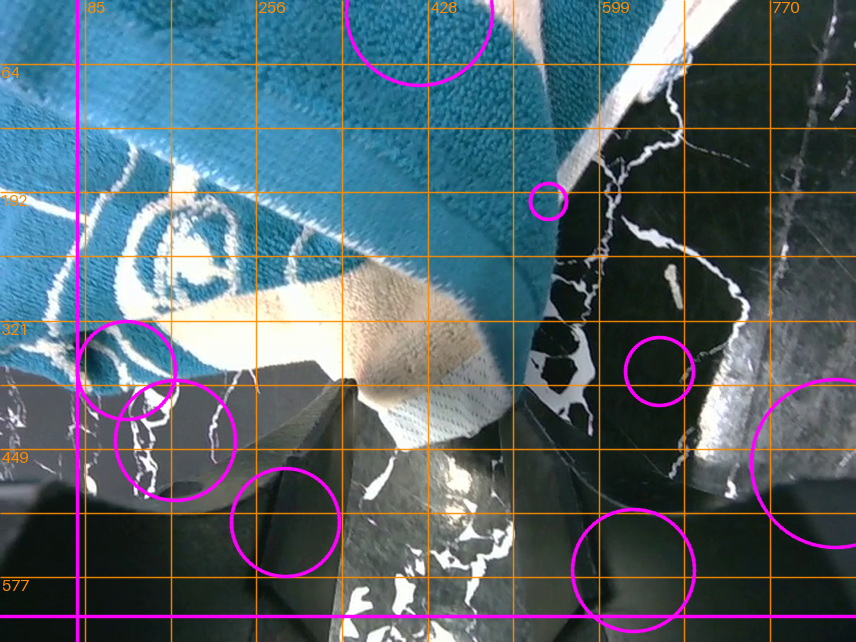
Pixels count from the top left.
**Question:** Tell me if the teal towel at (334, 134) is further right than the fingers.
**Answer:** no

